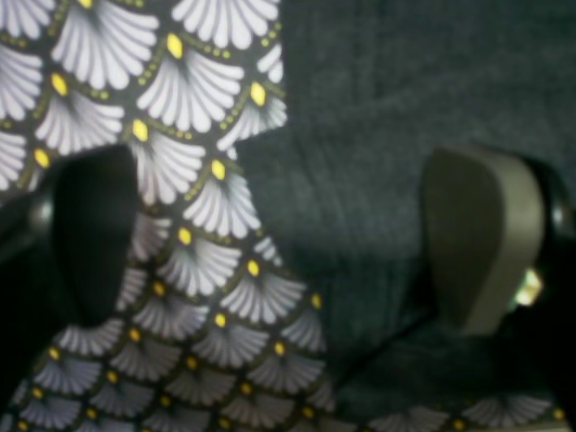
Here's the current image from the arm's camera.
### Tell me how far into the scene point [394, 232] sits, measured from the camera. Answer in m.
around 0.138 m

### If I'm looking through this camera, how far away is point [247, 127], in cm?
around 13.7 cm

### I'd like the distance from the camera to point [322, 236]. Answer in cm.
around 14.2 cm

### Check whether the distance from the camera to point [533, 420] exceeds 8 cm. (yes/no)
yes

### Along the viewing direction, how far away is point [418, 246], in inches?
around 5.5 in

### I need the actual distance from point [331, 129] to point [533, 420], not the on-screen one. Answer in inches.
around 6.0 in

